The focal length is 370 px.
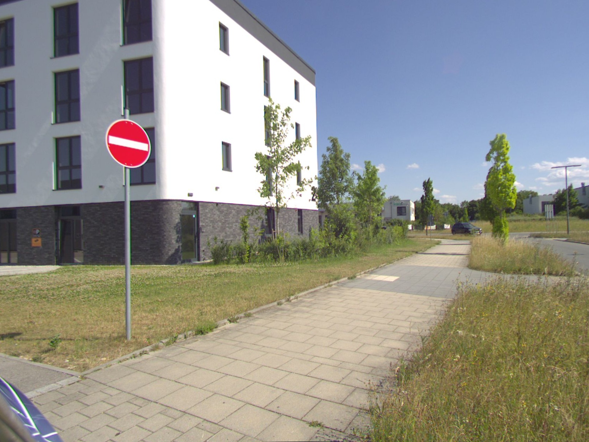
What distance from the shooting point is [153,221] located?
55.2 ft

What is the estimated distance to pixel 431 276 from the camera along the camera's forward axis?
1065 centimetres

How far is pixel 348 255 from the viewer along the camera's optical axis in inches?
639

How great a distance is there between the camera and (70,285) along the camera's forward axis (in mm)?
10406

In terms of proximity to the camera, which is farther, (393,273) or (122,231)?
(122,231)

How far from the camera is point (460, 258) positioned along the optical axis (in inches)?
654

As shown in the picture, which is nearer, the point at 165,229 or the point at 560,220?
the point at 165,229

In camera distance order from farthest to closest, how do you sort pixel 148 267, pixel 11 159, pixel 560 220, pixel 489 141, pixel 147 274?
pixel 560 220 → pixel 11 159 → pixel 489 141 → pixel 148 267 → pixel 147 274

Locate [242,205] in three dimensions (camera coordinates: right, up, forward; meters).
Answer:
(-2.97, 0.88, 21.49)

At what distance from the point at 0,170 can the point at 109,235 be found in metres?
8.00

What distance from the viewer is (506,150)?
18146mm

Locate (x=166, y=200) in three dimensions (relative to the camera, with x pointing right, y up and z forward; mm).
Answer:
(-5725, 915, 16776)

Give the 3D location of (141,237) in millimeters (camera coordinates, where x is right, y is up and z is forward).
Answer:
(-6930, -737, 16991)

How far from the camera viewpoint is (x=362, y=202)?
92.5 ft

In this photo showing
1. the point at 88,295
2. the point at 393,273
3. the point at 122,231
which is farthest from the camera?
the point at 122,231

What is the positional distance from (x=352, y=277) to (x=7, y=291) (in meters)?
9.02

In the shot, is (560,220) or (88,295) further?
(560,220)

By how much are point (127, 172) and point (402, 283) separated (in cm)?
1398

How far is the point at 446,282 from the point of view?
31.4 feet

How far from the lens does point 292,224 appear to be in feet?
88.0

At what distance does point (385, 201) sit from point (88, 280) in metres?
21.8

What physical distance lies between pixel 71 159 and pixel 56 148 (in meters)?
1.00

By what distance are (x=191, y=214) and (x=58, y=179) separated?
23.1ft
